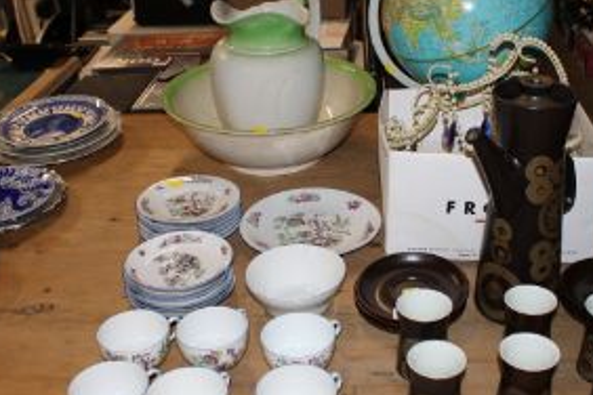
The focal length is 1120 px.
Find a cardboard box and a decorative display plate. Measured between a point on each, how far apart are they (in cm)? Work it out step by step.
Cardboard box: pixel (461, 196), depth ≈ 167.6 cm
Decorative display plate: pixel (312, 219), depth ≈ 182.6 cm
Offset in the image plane ≈ 23.0 cm
Depth offset = 182.6 − 167.6 = 15.0 cm
Distance = √(offset in the image plane² + depth offset²) = √(23.0² + 15.0²) = 27.5 cm
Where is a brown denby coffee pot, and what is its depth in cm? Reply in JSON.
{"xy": [522, 185], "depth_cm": 150.0}
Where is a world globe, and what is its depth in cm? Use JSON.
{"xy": [461, 1], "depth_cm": 183.4}
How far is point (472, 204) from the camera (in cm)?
167.9
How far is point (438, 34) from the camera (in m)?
1.851
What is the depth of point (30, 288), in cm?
170.2
